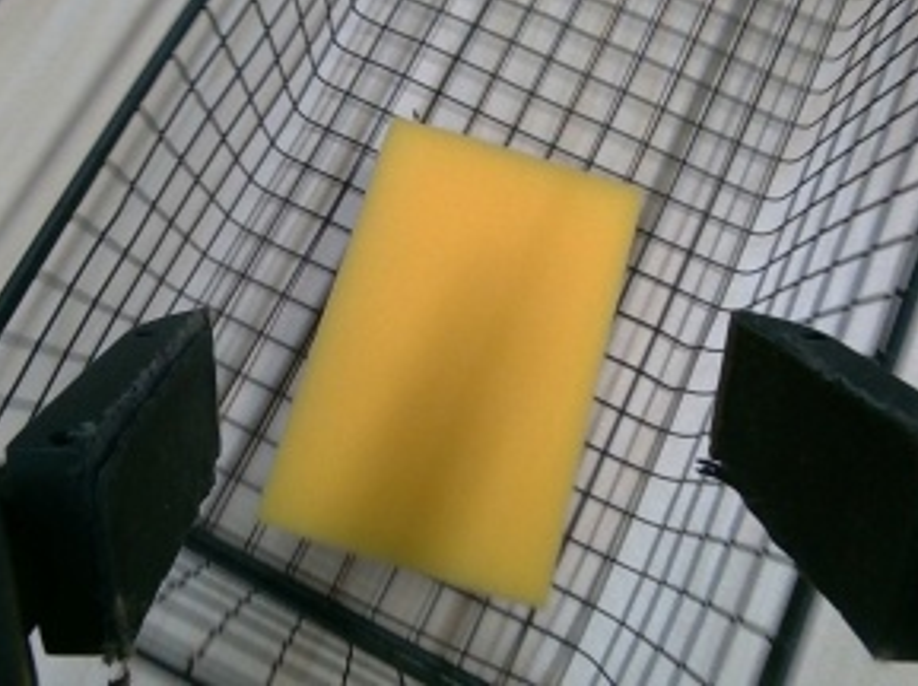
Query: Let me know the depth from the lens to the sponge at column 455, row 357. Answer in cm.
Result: 16.1 cm
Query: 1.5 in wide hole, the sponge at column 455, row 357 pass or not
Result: no
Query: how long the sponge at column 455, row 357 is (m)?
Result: 0.100 m
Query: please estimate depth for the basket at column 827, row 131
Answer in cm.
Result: 21.4 cm
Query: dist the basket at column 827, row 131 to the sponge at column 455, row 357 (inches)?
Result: 5.8 in
